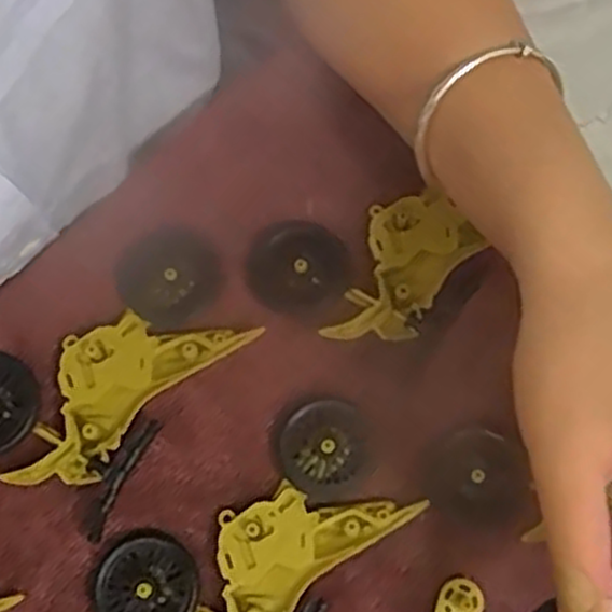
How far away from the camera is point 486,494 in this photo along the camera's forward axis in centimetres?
31.3

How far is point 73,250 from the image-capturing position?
13.25 inches

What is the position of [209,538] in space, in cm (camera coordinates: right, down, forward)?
(-3.6, 8.7, 31.3)

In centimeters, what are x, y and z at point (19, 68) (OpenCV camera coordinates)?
(-8.0, -6.7, 23.7)

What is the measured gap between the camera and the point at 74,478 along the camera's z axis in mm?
311

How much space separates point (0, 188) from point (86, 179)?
0.082m

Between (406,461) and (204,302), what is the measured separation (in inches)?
3.93

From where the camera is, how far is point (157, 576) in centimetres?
31.0

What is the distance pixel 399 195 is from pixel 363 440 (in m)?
0.099

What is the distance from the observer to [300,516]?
12.30 inches

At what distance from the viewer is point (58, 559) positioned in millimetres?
314

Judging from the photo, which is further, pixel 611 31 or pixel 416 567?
pixel 611 31

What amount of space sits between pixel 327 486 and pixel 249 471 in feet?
0.098

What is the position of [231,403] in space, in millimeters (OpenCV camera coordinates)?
(-29, 38, 323)

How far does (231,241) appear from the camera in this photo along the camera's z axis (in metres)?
0.338

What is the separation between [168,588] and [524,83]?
8.62 inches

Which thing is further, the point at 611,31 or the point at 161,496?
the point at 611,31

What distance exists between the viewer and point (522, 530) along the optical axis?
309 mm

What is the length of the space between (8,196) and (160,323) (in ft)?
0.299

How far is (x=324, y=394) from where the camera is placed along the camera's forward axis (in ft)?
1.066
